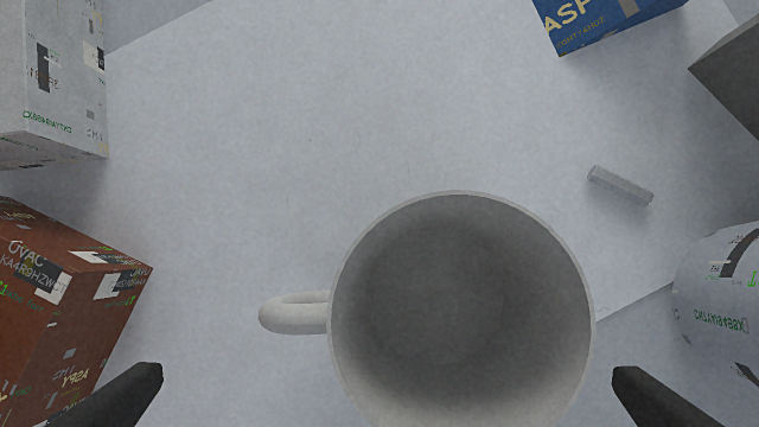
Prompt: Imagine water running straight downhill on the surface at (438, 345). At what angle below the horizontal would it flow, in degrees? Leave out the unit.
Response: 0

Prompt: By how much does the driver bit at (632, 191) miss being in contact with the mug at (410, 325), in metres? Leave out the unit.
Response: 0.060

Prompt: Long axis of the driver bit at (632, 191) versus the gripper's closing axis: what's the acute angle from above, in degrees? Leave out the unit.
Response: 27

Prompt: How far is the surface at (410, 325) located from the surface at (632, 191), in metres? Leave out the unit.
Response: 0.123

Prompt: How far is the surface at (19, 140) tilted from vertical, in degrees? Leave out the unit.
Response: 0

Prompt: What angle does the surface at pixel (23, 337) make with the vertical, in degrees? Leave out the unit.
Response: 90

